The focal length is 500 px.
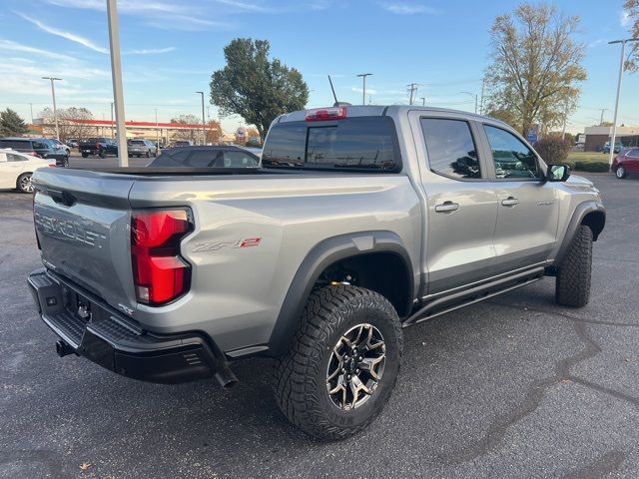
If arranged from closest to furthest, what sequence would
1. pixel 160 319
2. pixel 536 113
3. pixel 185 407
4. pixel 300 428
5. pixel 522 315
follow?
pixel 160 319
pixel 300 428
pixel 185 407
pixel 522 315
pixel 536 113

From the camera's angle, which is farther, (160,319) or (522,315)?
(522,315)

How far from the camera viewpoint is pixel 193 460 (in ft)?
8.48

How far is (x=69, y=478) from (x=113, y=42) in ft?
26.7

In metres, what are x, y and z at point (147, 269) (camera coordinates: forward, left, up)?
(2.11, 0.73, -0.13)

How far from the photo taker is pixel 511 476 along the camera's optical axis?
2461 millimetres

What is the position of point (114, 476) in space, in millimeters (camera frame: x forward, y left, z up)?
(2459, 1019, -1177)

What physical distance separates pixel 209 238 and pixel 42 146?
2468cm

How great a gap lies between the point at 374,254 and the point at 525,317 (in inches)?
98.6

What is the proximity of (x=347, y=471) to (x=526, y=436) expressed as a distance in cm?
107

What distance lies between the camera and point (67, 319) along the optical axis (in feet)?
9.29

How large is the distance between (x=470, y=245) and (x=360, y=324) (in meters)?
1.29

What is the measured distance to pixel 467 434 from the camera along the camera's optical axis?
2.82 metres

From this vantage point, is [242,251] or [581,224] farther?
[581,224]

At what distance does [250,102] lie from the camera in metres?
46.3

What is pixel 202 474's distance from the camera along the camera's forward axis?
2.48 m

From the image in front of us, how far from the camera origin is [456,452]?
8.71 feet

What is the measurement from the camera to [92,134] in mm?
70188

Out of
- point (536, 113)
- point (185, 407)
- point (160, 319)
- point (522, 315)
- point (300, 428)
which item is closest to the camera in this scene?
point (160, 319)

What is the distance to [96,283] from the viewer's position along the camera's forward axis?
2.50 m

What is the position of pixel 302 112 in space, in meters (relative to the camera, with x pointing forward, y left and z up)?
(4.01, 0.14, 1.03)

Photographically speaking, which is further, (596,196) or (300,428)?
(596,196)

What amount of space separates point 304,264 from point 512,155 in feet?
8.42
